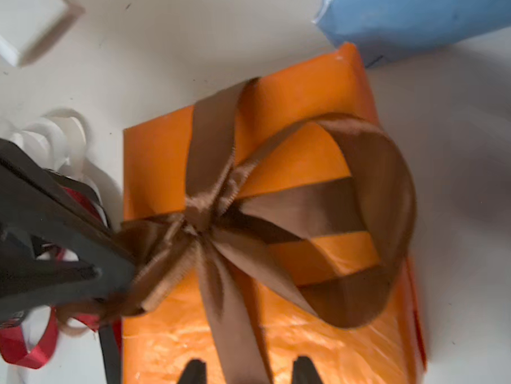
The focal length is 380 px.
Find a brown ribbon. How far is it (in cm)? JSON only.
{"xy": [217, 236], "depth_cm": 15.8}
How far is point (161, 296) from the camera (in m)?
0.17
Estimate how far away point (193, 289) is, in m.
0.17
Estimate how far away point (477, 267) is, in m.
0.19
